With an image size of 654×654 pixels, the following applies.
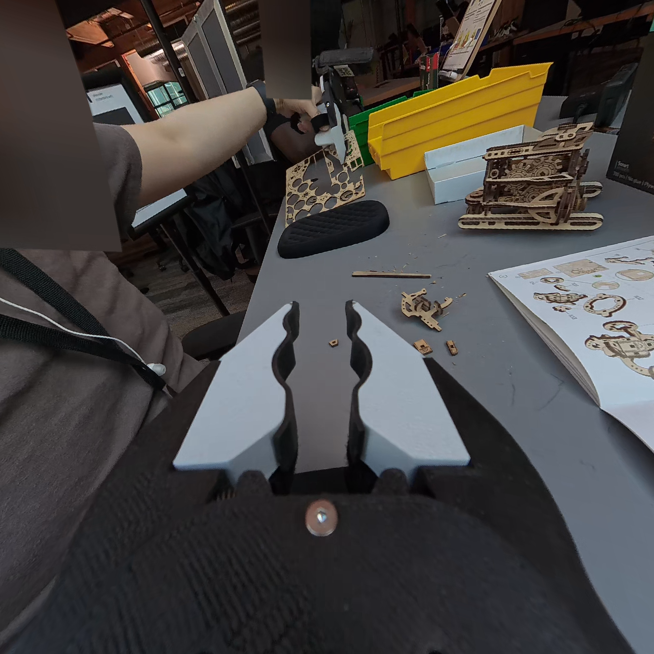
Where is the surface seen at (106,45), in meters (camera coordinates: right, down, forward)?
(-4.001, -5.101, 4.978)

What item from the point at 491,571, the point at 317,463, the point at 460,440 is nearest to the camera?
the point at 491,571

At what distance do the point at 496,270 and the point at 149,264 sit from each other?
141.83 inches

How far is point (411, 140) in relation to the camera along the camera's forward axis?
52.0 centimetres

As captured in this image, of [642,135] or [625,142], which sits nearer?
[642,135]

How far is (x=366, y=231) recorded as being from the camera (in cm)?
40.3

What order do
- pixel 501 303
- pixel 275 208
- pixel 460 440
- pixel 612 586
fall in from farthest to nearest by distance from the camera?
pixel 275 208, pixel 501 303, pixel 612 586, pixel 460 440

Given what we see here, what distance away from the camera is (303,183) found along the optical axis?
23.26 inches

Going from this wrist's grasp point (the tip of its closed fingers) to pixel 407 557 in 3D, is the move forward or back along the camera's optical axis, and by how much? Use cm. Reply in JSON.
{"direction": "back", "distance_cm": 10.8}

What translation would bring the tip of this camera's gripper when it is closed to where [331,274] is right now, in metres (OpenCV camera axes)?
(0.008, -0.056, 0.212)

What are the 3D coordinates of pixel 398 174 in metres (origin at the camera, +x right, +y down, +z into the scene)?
(0.147, -0.312, 0.563)

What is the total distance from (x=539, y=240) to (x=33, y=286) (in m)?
0.469

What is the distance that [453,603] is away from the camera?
1.60 inches

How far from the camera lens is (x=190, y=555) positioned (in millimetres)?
46

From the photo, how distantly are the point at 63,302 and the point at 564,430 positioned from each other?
371 mm

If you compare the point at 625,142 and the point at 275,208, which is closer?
the point at 625,142

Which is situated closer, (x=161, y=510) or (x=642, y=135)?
(x=161, y=510)

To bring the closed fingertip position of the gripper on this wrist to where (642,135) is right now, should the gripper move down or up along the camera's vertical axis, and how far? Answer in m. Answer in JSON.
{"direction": "up", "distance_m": 0.187}

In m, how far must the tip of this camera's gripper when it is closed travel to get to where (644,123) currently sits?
0.405

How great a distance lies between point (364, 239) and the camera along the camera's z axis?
0.408 metres

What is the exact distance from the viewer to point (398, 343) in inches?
4.00

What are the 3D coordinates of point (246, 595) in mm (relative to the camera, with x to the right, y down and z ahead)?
(-12, 41, 41)

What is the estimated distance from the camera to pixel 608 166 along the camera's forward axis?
362mm

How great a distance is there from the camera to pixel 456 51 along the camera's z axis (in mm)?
987

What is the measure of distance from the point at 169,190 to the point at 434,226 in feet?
1.359

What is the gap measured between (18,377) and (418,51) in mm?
6454

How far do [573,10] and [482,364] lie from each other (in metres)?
5.707
